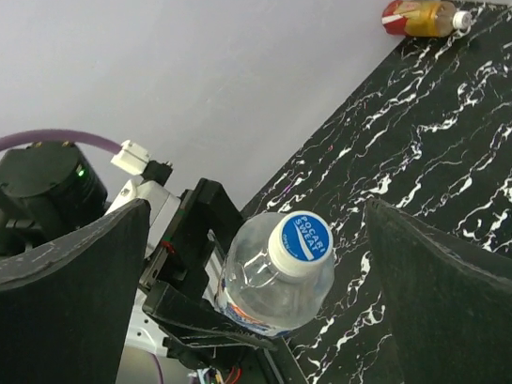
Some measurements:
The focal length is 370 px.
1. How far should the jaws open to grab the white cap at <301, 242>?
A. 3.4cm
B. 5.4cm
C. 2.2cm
A
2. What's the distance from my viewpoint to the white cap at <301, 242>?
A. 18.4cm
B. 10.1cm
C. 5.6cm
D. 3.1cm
A
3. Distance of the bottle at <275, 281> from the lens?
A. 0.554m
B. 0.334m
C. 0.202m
C
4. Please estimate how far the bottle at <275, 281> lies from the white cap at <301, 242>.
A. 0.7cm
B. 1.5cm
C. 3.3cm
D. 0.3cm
C
